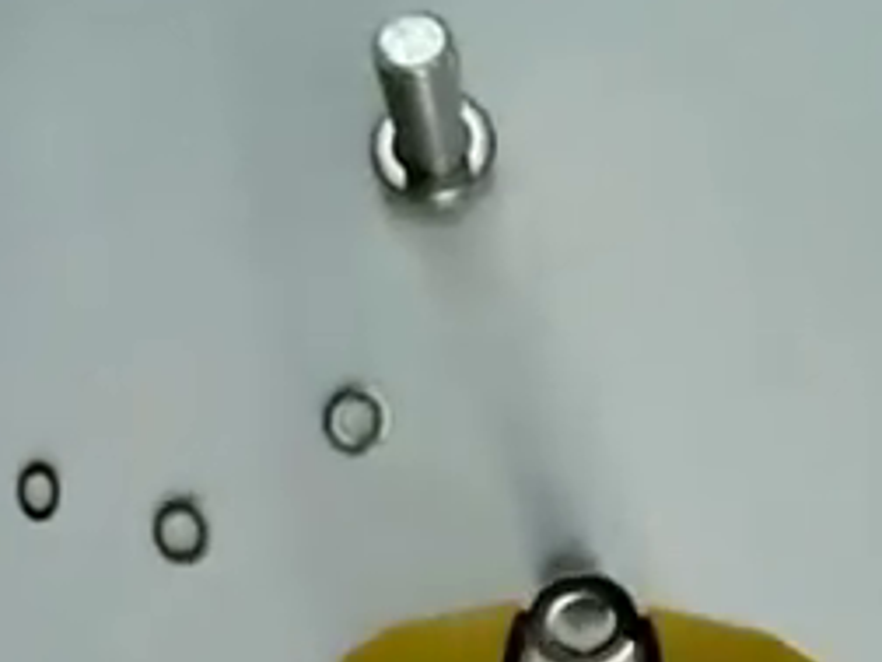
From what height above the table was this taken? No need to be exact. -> 200 mm
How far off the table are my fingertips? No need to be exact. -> 61 mm
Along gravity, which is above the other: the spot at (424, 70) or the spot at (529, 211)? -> The spot at (424, 70)
